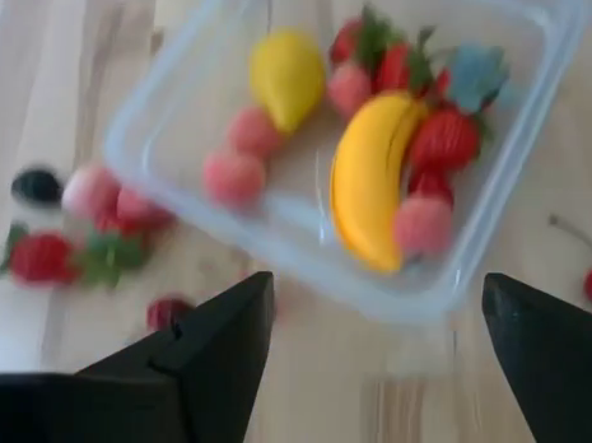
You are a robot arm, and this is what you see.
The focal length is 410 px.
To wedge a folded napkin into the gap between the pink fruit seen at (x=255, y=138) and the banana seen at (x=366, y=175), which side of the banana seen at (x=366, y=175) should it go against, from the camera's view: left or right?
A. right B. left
B
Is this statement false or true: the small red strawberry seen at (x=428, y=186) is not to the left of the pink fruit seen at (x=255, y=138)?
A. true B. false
A
